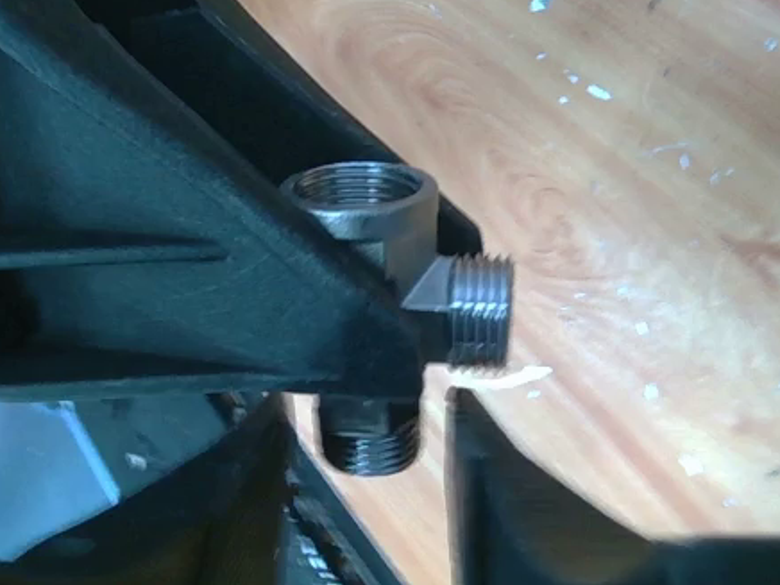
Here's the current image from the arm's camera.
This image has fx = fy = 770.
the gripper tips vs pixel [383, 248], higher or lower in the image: lower
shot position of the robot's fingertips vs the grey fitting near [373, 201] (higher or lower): lower
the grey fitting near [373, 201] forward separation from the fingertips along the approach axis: 0.5 inches
